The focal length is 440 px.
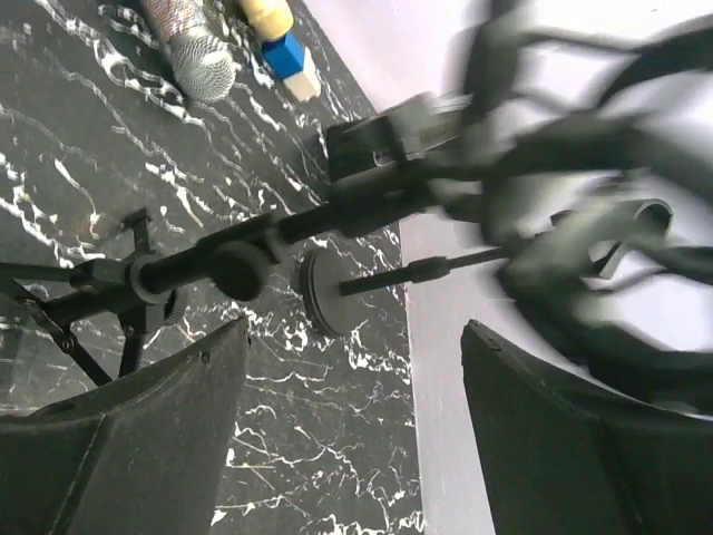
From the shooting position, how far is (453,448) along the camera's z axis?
0.656 m

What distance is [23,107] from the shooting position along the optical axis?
0.827 feet

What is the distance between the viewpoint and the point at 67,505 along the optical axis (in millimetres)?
60

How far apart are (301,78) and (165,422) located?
53.6cm

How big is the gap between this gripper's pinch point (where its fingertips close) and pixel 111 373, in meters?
0.191

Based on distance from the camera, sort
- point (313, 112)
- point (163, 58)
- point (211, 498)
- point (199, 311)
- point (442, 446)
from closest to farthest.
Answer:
point (211, 498) → point (199, 311) → point (163, 58) → point (313, 112) → point (442, 446)

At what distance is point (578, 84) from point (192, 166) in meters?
0.721

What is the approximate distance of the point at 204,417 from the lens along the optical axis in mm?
107

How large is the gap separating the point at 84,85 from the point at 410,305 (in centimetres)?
58.8

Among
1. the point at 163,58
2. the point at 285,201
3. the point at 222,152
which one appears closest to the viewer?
the point at 163,58

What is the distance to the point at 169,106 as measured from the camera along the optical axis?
35.9cm

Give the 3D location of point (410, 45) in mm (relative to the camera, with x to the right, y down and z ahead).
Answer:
(99, -419, 803)

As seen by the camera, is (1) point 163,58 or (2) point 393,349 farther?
(2) point 393,349

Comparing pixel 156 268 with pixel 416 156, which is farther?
pixel 156 268

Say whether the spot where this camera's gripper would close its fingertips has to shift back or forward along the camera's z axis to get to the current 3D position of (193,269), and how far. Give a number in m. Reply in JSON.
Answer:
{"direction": "forward", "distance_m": 0.028}

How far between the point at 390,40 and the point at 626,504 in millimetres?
861

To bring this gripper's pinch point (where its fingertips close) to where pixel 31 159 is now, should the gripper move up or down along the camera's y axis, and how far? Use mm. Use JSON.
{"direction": "up", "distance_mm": 84}

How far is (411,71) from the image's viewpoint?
857 mm

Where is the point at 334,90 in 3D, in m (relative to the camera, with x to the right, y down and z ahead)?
(-0.036, -0.291, 0.700)

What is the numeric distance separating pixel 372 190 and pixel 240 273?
5.9 cm

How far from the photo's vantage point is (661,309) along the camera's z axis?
1.975ft

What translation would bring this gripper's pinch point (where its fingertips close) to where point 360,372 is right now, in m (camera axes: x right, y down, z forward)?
(0.006, 0.109, 0.409)

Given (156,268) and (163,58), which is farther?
(163,58)

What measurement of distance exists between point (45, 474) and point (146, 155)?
0.318 meters

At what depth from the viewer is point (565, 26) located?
0.776 m

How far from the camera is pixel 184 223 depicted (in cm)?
34.5

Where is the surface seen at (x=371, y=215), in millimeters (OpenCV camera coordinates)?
(5, -19, 149)
